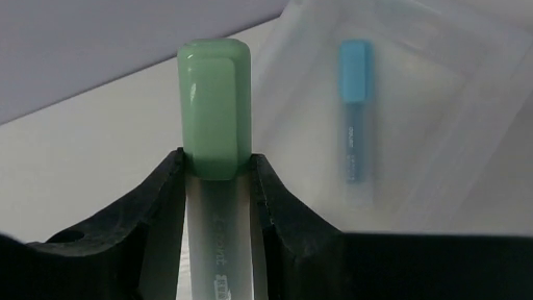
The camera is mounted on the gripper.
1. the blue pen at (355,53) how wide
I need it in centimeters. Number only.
2.0
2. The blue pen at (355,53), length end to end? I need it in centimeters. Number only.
9.9
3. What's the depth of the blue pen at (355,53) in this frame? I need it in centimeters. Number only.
28.3
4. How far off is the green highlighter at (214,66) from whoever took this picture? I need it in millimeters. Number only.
124
